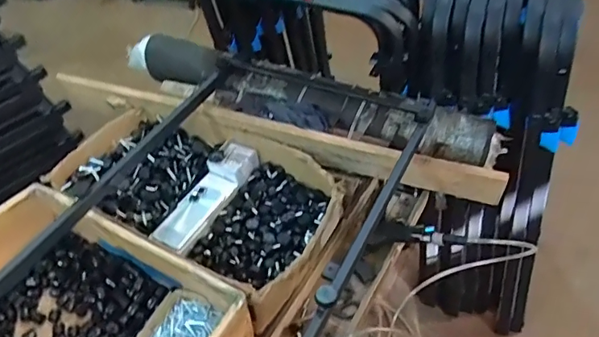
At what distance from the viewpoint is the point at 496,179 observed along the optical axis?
90.7 cm

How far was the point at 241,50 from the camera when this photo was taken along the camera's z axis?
1350mm

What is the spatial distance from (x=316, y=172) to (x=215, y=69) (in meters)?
0.395

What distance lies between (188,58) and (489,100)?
73.8cm

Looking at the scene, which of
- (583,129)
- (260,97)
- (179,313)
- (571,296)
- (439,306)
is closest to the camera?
(179,313)

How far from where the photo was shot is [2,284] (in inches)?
35.14

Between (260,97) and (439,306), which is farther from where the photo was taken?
(439,306)

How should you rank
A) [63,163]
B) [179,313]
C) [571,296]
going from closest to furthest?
[179,313] < [63,163] < [571,296]

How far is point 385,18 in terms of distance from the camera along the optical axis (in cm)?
95.2

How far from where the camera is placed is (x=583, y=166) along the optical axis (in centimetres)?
102.3

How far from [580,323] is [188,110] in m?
1.348

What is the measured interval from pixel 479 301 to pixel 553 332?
24.9cm

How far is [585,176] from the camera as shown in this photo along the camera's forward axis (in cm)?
102.6

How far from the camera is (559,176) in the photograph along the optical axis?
101.7 cm

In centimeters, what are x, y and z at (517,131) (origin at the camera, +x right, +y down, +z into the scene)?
(43.6, -7.3, 96.3)

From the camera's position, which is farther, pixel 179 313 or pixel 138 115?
pixel 138 115

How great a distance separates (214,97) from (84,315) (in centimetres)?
60.0

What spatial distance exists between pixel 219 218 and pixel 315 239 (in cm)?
24.5

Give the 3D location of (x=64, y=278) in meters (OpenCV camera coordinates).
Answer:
(-0.476, 0.222, 0.973)

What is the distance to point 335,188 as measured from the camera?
0.944 m

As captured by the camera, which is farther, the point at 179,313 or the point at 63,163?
the point at 63,163

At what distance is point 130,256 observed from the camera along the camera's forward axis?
0.933 m

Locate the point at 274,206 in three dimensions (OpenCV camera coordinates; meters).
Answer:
(-0.052, 0.082, 1.027)
